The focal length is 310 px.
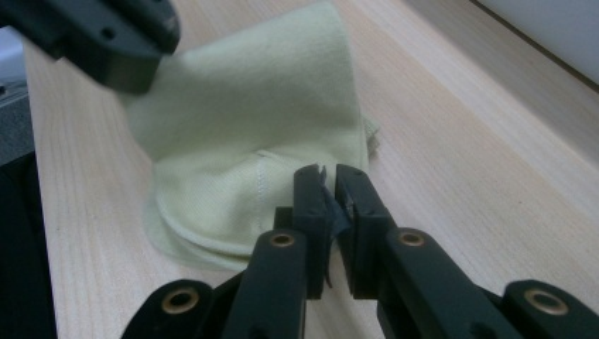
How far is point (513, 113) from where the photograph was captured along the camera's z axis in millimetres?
140

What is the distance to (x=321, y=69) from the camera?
87 millimetres

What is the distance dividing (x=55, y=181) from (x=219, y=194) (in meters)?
0.093

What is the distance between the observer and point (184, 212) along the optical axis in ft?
0.361

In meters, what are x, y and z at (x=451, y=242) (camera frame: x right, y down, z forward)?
(0.058, 0.028, 0.116)

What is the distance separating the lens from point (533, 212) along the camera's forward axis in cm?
11.9

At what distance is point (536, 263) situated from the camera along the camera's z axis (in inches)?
4.35

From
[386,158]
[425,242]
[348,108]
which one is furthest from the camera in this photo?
[386,158]

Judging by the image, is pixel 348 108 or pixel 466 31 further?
pixel 466 31

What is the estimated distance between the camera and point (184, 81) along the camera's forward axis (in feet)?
0.310

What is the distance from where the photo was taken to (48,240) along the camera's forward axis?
128mm

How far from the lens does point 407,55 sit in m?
0.162

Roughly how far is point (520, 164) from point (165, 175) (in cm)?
14.3

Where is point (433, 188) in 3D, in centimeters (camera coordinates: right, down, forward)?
(5.5, 0.8, 12.7)

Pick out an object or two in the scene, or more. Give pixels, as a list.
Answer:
- cloth (269, 120)

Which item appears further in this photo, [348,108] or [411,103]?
[411,103]

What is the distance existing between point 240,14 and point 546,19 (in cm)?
15.9
